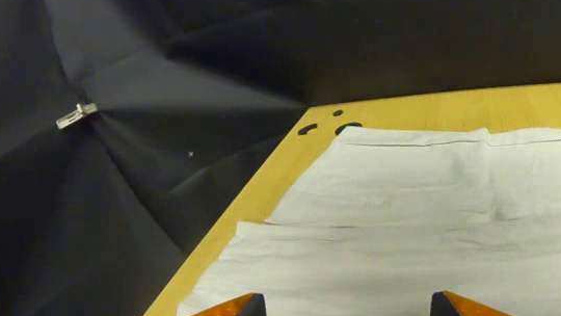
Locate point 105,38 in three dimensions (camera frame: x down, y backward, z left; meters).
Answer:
(-0.280, -0.611, 0.396)

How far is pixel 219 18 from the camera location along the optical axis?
0.560 meters

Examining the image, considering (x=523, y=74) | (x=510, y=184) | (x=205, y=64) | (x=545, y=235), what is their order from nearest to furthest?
1. (x=545, y=235)
2. (x=510, y=184)
3. (x=523, y=74)
4. (x=205, y=64)

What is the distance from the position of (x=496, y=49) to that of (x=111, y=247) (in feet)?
2.849

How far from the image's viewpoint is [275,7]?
1.685 ft

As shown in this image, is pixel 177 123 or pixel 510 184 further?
pixel 177 123

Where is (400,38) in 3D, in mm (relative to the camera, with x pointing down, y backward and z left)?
(-224, -489, -191)

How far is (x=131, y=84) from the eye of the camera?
0.653 metres

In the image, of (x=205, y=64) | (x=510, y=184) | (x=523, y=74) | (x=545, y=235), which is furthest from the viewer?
(x=205, y=64)

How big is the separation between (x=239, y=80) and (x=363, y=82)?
0.836 ft

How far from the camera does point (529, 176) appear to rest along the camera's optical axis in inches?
11.96

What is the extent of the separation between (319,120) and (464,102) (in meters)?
0.282

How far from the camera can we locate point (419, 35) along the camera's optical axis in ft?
1.543

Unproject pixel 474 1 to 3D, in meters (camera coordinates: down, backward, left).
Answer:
(-0.269, -0.382, -0.277)

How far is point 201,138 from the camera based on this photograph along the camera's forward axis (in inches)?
27.96

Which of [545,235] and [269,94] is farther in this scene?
[269,94]

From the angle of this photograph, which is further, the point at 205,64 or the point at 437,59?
the point at 205,64

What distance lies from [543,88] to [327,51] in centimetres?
40.3

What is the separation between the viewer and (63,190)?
585 millimetres

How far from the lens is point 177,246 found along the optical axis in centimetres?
74.8

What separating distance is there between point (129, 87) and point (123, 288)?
49.6 cm

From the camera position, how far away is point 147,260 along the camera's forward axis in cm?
69.8

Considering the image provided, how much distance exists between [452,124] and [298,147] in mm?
270
